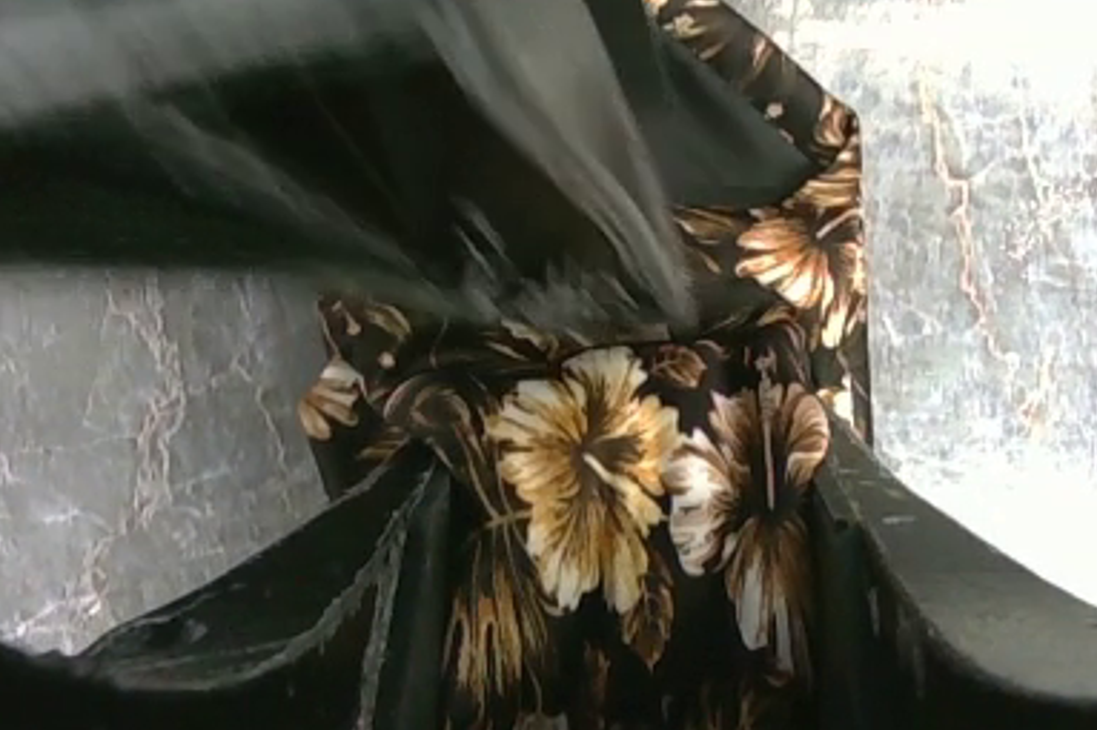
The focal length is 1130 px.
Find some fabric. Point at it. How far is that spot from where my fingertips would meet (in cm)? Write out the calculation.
Where the fingertips would meet: pixel (642, 423), depth ≈ 14.9 cm
Fabric: pixel (628, 708), depth ≈ 11.4 cm
Forward = object depth - fingertip depth = 11.4 - 14.9 = -3.5 cm
Right of the fingertips ≈ -0.1 cm
Down from the fingertips ≈ 2.5 cm
Total distance = √(forward² + right² + down²) = √((-3.5)² + (-0.1)² + 2.5²) = 4.3 cm
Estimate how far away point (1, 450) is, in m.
0.166
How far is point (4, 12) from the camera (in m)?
0.063
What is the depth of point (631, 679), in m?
0.114
